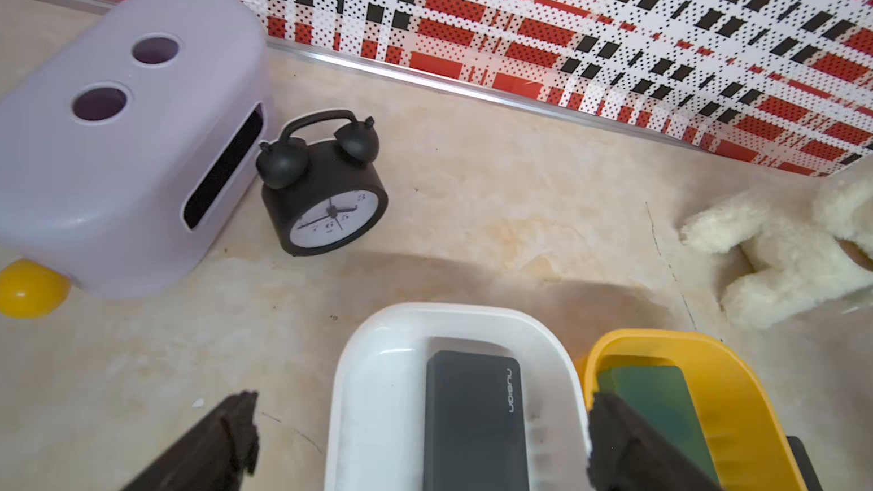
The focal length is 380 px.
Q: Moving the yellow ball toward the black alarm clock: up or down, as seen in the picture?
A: Up
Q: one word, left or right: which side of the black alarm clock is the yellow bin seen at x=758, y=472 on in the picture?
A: Right
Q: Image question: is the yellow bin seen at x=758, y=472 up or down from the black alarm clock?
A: Down
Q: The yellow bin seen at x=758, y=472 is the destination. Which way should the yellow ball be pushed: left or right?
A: Right
